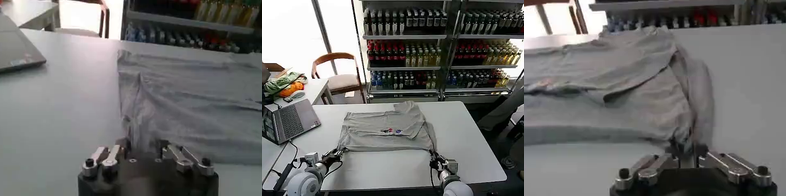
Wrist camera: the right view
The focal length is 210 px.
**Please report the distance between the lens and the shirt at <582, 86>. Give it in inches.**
13.8 inches.

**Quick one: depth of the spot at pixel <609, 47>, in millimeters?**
507 millimeters.

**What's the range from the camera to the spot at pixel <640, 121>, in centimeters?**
27.3 centimeters.

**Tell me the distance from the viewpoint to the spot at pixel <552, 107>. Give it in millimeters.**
331 millimeters.

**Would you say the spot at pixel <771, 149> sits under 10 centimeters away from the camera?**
No.

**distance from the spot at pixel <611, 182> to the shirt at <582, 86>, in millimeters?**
185 millimeters.

